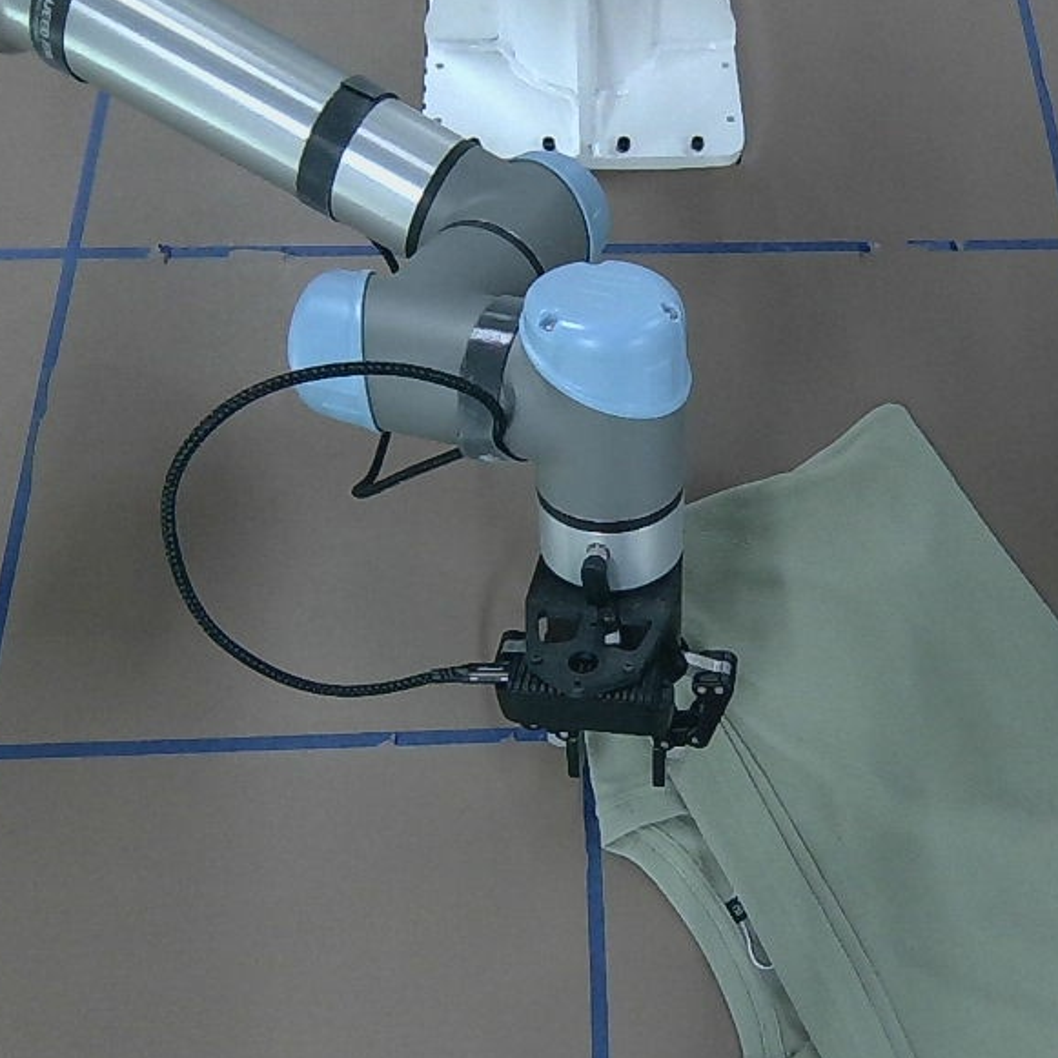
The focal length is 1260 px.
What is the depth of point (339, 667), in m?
0.844
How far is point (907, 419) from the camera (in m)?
0.929
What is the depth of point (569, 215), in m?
0.695
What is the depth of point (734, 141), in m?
1.036
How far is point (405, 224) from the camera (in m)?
0.688
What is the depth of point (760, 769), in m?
0.818
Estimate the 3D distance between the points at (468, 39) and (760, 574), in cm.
53.4
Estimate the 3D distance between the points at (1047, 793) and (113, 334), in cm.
74.9
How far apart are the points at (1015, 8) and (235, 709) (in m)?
0.898
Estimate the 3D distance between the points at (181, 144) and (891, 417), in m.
0.615
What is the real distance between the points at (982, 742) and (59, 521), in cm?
65.4
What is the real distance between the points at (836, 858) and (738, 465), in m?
0.295
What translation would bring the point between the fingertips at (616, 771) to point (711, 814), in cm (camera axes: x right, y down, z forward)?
6.0, 3.1, 1.6
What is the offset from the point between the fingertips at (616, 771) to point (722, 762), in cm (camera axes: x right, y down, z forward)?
6.7, -0.1, 3.1
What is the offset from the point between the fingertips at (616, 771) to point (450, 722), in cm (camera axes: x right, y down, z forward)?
-11.2, -2.5, 4.7
